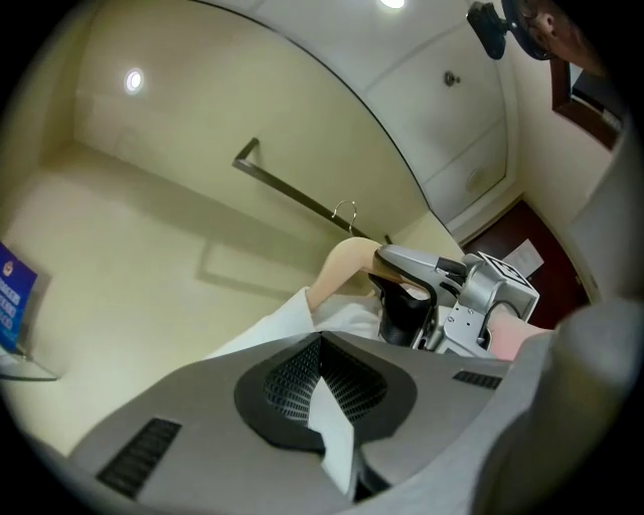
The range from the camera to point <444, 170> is 0.683 metres.
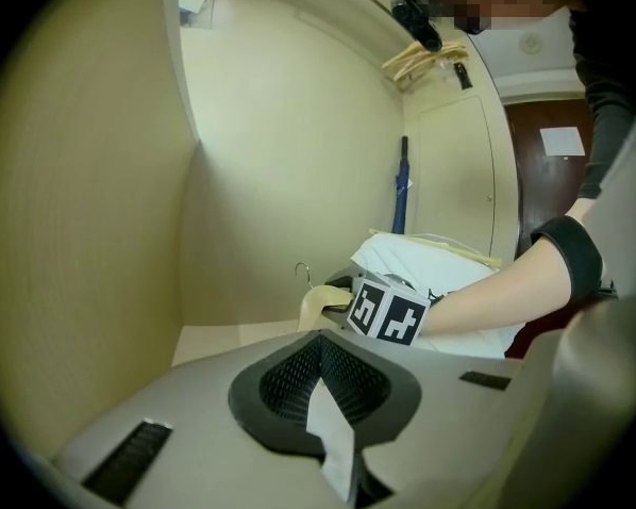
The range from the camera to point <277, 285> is 0.504 metres.
